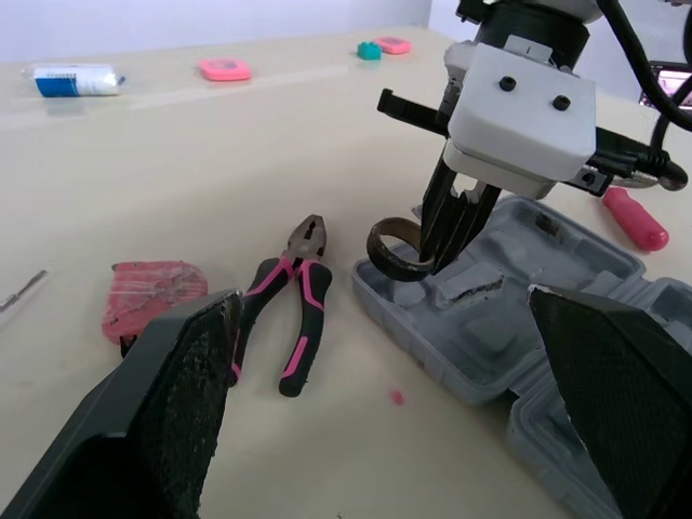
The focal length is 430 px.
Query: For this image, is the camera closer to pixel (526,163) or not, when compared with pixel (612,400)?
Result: no
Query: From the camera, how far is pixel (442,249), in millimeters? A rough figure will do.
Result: Looks like 237mm.
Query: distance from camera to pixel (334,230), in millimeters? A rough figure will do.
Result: Close to 328mm.
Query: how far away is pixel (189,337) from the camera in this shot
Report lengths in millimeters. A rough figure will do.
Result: Its depth is about 71mm.
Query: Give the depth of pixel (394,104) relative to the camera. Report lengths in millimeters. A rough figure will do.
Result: About 221mm.
